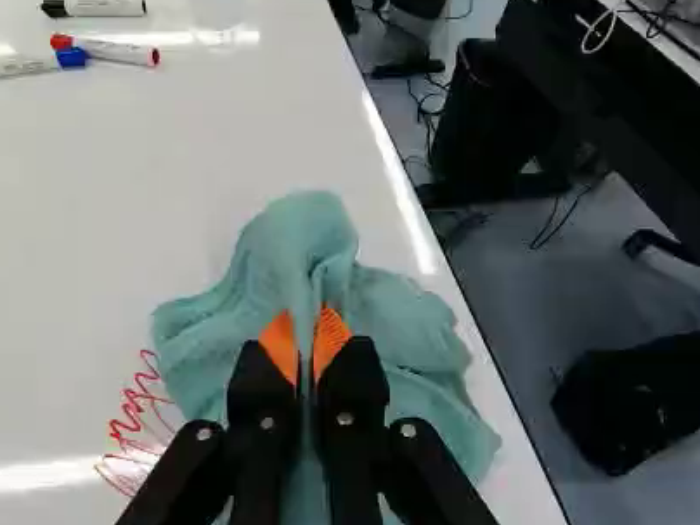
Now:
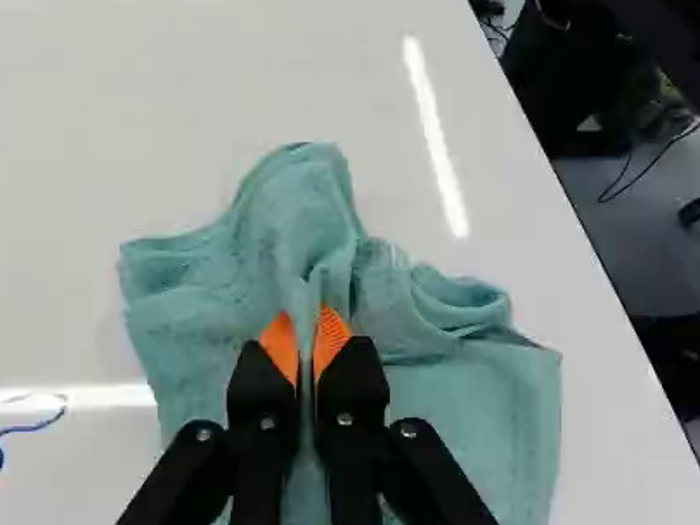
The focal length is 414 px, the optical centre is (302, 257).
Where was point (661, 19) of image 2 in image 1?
[565, 81]
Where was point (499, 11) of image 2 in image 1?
[440, 68]
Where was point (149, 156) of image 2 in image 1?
[56, 260]
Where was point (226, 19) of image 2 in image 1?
[142, 118]
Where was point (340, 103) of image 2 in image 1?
[246, 194]
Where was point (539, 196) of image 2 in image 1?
[430, 274]
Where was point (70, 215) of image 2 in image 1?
out of view
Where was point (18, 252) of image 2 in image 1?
out of view
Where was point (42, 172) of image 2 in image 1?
out of view
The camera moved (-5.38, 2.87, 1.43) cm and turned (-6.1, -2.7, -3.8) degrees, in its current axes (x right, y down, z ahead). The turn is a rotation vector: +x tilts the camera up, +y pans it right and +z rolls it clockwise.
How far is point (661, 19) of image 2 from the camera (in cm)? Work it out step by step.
Match in image 1: (565, 81)
Lens distortion: too large to triangulate
Estimated depth ~ 61.1 cm
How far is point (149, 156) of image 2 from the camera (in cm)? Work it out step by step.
Match in image 1: (56, 260)
Lens distortion: small
Without the rotation = (56, 260) rotated by (6.1, 2.7, 3.8) degrees = (82, 201)
Parallax in x = 82 - 149 = -67 px
Pixels from centre = 82 - 302 = -220 px
Depth = (focal length * move right - pixels from centre * move ahead) / parallax = (414 * (-5.38) - (-220) * 1.43) / (-67) = (-2227.32 - (-314.6)) / (-67) = -1912.72 / (-67) = 28.5 cm
